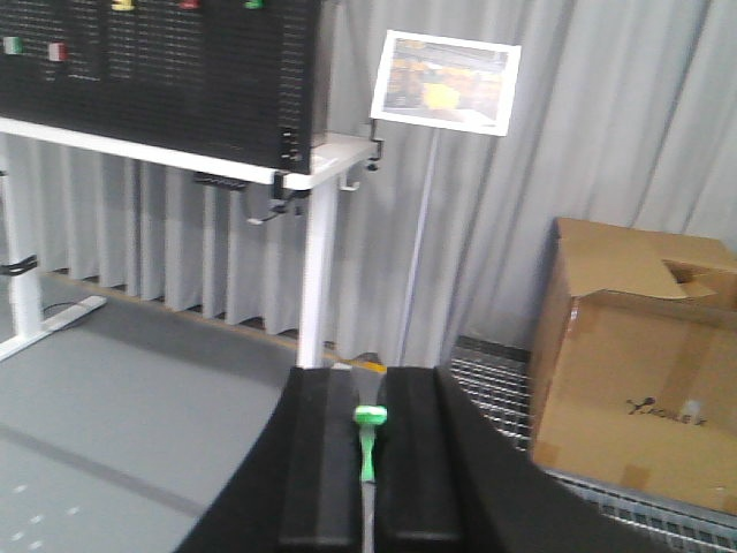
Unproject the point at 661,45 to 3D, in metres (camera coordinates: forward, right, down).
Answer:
(1.559, 0.797, -0.580)

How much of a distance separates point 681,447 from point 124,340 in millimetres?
1740

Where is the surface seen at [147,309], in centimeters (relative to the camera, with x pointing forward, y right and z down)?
(225.7, -86.9, 20.1)

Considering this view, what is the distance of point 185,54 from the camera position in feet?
3.893

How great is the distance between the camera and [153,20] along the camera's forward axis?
46.63 inches

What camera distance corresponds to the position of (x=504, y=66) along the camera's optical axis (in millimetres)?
1243

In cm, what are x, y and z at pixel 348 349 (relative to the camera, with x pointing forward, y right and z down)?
(204.3, -7.1, 32.8)

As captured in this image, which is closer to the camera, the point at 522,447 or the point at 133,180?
the point at 522,447

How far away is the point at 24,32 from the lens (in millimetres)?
1290

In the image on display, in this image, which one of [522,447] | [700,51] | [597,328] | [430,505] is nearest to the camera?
[430,505]

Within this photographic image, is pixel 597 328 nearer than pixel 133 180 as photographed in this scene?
Yes

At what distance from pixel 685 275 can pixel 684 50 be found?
24.04 inches

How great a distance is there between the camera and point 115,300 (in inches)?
89.70

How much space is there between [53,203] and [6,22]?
1122mm

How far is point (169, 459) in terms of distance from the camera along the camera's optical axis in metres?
1.544

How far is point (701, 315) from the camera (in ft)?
3.745

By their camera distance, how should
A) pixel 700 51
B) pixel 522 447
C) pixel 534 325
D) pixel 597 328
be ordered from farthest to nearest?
pixel 534 325
pixel 700 51
pixel 522 447
pixel 597 328

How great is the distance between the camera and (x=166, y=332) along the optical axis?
2.111 metres

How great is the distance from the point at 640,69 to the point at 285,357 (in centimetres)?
144.1

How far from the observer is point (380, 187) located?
1.847 metres

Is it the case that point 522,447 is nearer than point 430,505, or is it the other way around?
point 430,505

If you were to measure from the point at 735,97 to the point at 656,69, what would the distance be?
0.216m

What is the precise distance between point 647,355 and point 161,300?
1771 mm
